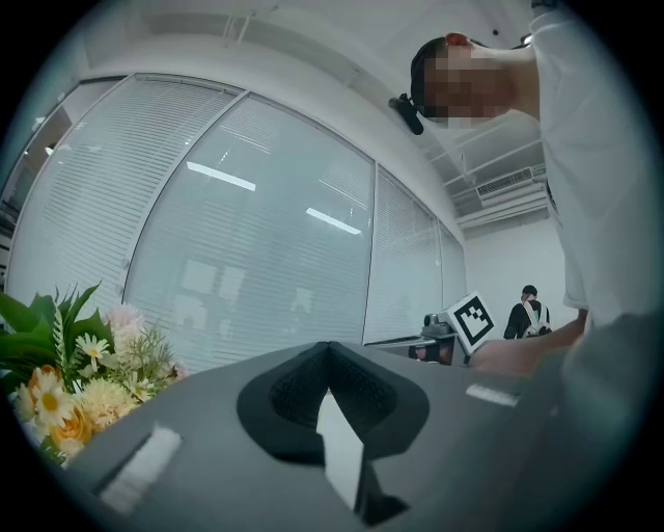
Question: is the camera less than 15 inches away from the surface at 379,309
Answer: no

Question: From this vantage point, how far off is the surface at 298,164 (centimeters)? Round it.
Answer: 75 centimeters

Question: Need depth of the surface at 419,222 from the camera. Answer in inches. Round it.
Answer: 53 inches

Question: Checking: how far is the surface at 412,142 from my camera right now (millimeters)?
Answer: 1768 millimeters

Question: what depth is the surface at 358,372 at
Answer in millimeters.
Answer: 75 millimeters

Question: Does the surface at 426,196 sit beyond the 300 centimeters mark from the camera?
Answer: no

